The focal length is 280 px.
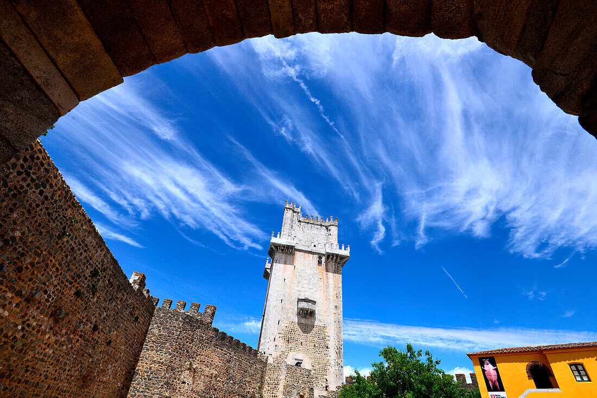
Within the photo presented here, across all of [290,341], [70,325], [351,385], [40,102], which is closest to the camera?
[40,102]

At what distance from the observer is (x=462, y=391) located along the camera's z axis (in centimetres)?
1706

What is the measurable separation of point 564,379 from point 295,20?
23289 millimetres

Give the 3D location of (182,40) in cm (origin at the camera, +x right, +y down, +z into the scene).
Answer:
(-105, -143, 254)

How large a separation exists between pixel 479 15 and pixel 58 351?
993 centimetres

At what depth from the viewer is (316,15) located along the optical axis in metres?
2.50

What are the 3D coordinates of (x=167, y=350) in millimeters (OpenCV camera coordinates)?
(-5615, 6525, 12078)

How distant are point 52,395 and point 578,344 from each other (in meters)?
25.3

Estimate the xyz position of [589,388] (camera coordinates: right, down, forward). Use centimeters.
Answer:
(1564, 1019, 1509)

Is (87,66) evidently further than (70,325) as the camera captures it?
No

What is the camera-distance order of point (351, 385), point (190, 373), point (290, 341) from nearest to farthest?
point (190, 373) < point (351, 385) < point (290, 341)

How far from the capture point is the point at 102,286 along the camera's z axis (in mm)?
8336

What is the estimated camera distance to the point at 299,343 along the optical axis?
24.8 m

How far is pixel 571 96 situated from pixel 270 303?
89.2 ft

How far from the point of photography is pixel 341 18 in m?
2.48

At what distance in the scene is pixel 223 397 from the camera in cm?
1445

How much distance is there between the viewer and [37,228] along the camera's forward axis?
583 centimetres

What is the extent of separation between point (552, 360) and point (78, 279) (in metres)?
23.9

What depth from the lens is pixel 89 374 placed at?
812 centimetres

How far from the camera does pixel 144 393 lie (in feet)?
36.0

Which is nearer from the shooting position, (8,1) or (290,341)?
(8,1)

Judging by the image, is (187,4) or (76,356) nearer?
(187,4)

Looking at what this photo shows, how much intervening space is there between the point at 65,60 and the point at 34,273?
18.8 ft
